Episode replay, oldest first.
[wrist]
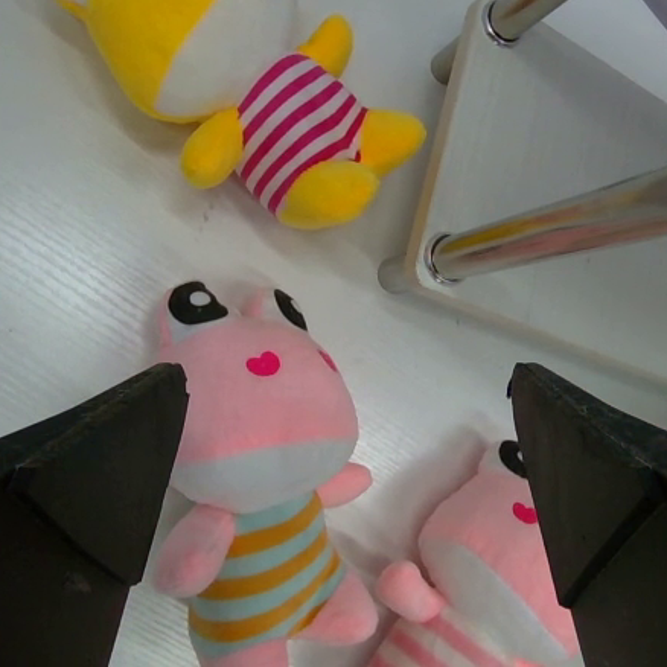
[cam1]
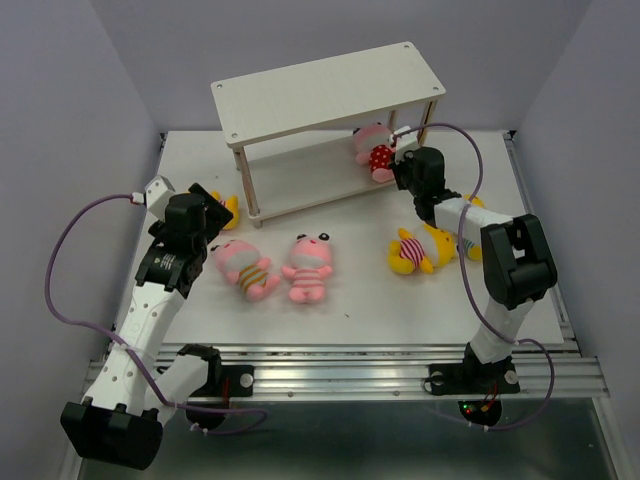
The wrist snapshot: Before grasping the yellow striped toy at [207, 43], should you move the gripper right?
No

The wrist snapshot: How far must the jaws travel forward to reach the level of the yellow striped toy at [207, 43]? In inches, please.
7.6 in

